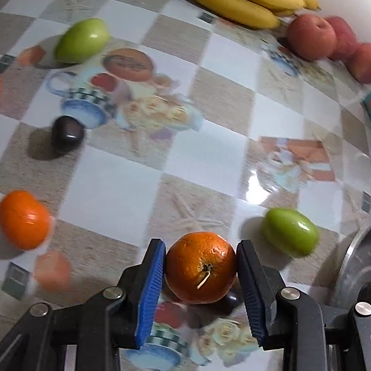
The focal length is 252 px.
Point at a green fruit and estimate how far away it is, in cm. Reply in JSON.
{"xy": [290, 231], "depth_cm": 18.8}
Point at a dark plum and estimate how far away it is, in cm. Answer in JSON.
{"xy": [66, 136], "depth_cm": 16.3}
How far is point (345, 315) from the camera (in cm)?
6.4
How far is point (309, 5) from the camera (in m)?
0.288
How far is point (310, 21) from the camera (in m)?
0.271
